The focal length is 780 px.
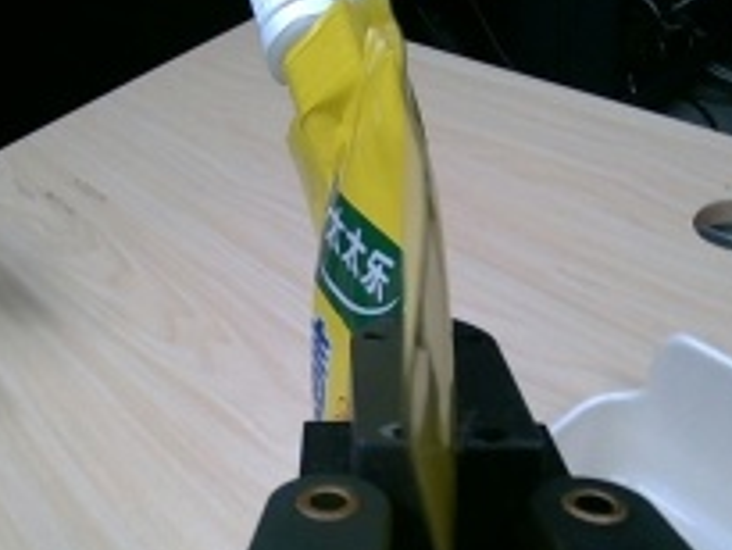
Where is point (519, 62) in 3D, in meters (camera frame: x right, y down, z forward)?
(0.326, -0.451, 1.696)

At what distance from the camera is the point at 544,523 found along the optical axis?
6.8 centimetres

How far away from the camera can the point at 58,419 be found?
17.11 inches

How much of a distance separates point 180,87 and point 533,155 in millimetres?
352

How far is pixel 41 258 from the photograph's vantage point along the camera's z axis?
0.558m

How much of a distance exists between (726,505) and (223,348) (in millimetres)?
276

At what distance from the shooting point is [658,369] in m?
0.306

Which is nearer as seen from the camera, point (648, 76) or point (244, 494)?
point (244, 494)

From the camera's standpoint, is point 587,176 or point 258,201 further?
point 258,201

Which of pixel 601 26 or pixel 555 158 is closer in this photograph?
pixel 555 158

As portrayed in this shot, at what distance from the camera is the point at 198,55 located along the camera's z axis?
777 millimetres

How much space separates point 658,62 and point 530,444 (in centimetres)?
177.9

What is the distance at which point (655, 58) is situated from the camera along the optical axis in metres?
1.677

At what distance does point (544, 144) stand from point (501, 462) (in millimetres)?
510

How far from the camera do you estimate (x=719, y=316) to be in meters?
0.416

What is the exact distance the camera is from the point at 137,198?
59.7 centimetres

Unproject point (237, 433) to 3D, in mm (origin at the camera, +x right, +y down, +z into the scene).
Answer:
(-69, 85, 406)
